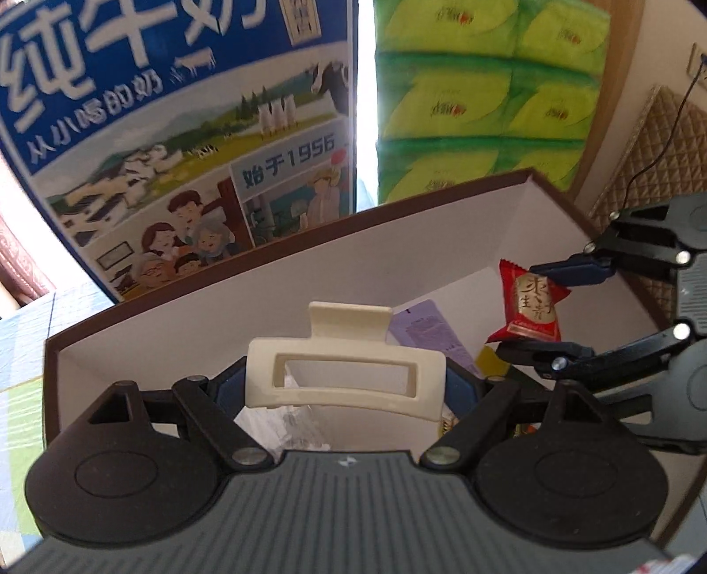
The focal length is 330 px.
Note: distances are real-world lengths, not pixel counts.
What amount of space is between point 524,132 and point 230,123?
0.911 ft

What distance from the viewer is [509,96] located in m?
0.244

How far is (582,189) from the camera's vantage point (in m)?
0.705

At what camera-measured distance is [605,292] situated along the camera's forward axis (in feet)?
0.564

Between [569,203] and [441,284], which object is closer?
[569,203]

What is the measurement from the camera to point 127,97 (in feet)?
0.386

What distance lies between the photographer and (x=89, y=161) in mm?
124

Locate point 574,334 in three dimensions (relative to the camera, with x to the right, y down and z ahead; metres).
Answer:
(0.179, 0.042, 0.213)

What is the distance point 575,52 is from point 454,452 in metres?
0.359

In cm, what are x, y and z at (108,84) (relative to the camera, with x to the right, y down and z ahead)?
(-11.5, -9.5, 10.5)

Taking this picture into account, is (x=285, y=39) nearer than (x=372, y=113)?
Yes

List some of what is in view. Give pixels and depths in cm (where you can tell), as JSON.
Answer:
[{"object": "cream hair clip", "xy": [345, 375]}, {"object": "open box", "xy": [273, 282], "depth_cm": 17.9}]

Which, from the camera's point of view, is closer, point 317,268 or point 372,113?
point 317,268

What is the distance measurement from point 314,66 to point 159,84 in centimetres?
9.6

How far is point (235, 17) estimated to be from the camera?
0.403 feet

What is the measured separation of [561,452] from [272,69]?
0.697 feet

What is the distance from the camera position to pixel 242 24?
12.8cm

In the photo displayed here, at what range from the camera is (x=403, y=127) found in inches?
10.26
